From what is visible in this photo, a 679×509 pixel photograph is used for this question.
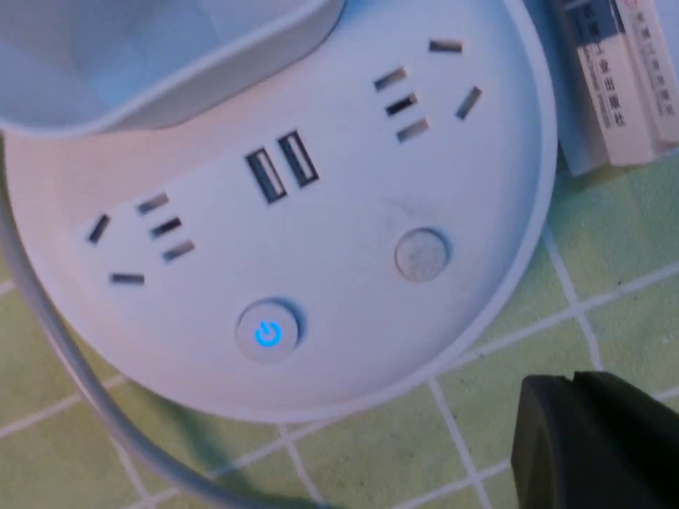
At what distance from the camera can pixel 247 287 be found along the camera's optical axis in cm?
15.6

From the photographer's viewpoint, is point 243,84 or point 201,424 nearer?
point 243,84

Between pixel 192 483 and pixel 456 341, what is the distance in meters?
0.09

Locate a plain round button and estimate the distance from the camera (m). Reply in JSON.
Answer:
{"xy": [421, 253], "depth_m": 0.154}

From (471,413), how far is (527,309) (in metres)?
0.04

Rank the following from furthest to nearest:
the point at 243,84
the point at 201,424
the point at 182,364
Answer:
the point at 201,424, the point at 182,364, the point at 243,84

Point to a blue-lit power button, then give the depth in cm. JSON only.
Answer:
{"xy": [268, 332], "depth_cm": 15.7}

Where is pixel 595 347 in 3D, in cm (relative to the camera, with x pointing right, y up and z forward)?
(7.8, -2.8, 19.7)

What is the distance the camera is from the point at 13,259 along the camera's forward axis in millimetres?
178

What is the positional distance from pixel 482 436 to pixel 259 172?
0.11 meters

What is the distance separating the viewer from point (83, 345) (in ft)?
0.61

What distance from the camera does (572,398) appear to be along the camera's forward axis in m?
0.11

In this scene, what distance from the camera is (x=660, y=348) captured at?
0.650 ft

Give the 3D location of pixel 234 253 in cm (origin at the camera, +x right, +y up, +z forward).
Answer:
(-2.5, 0.0, 15.4)

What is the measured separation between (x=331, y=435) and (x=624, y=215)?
0.358 ft

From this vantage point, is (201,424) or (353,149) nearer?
(353,149)

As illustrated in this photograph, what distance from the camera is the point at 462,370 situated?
0.641 ft

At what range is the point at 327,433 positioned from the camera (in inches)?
7.77

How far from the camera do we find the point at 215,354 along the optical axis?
161 mm
